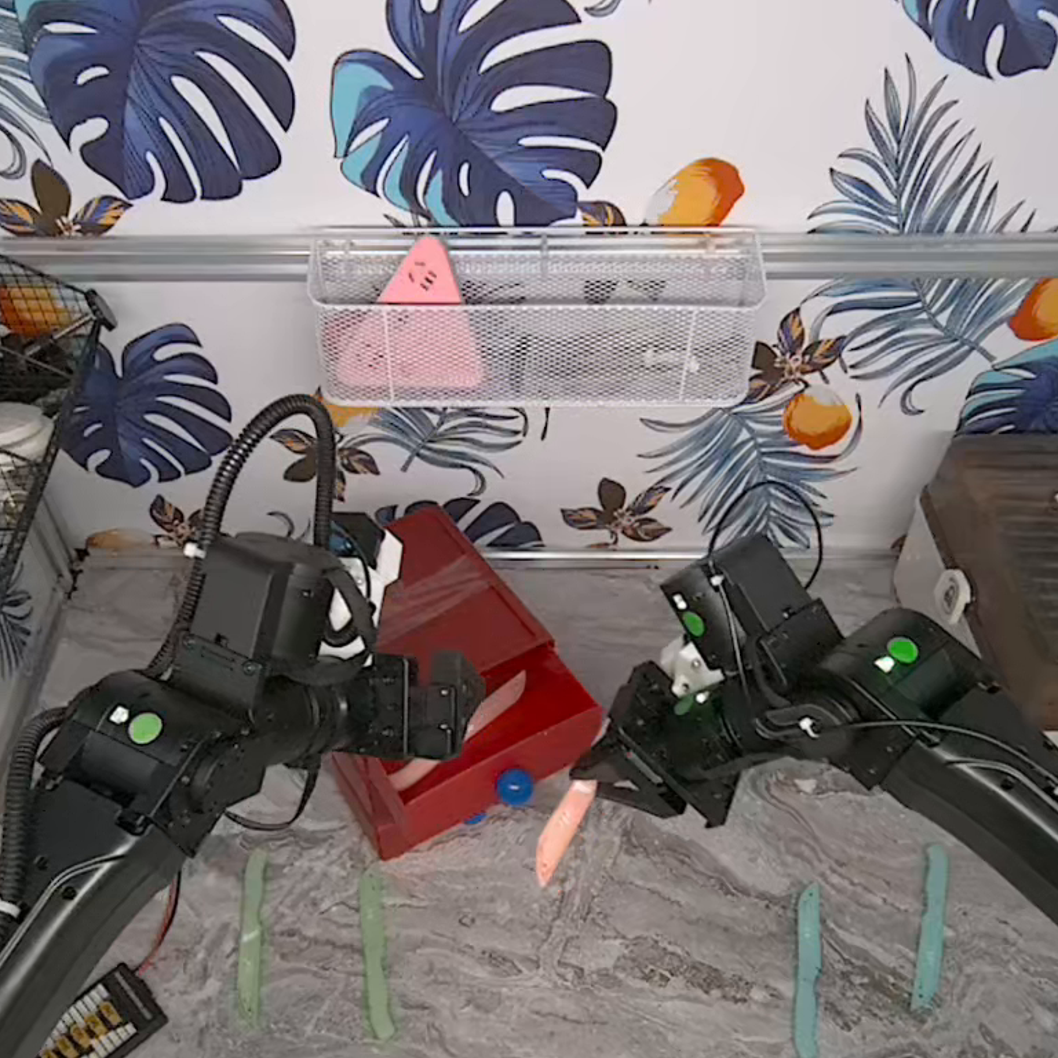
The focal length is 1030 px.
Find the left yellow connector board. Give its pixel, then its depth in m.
(143, 1014), 0.876 m
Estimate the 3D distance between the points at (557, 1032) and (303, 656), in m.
0.497
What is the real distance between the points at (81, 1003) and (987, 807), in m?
0.749
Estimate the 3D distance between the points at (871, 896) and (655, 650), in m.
0.349
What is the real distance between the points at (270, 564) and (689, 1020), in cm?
58.8
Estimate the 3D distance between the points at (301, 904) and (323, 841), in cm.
6.7
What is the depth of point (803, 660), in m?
0.558
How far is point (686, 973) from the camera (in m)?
0.922
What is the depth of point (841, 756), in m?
0.507
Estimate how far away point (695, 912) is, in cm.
95.9
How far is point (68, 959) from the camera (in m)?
0.442
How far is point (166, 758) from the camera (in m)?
0.463
